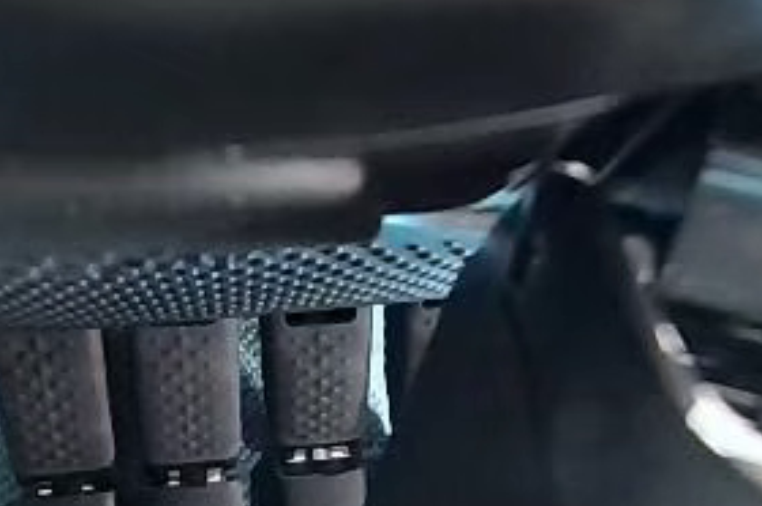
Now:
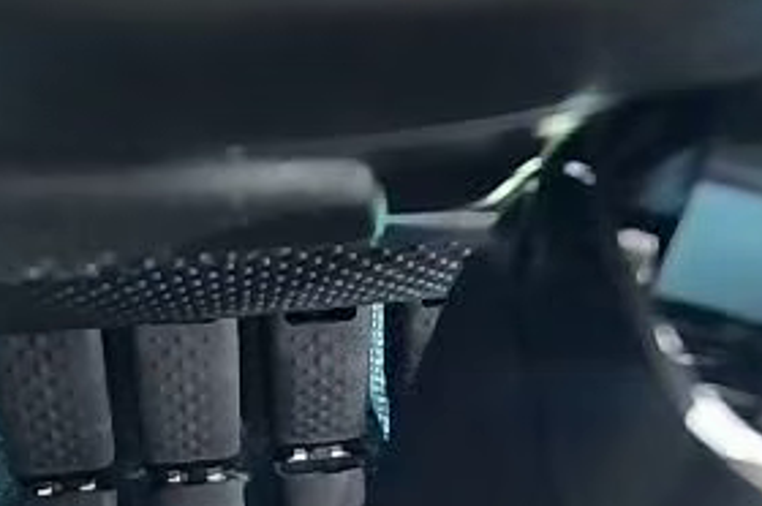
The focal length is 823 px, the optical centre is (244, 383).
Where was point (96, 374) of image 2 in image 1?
moved
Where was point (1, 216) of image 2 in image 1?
on the gripper
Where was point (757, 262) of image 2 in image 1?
moved
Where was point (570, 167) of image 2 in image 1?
on the gripper
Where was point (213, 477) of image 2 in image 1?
moved
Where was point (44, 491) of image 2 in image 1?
moved
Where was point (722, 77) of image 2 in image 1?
on the gripper
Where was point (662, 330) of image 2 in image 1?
on the gripper
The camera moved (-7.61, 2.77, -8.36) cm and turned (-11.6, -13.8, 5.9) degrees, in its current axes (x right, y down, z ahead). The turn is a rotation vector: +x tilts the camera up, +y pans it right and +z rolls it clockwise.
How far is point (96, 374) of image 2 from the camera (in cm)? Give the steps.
In image 1: it moved, so can't triangulate
Depth ≈ 10.8 cm
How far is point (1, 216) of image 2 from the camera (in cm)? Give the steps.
In image 1: it moves with the camera, so can't triangulate
Depth ≈ 6.0 cm
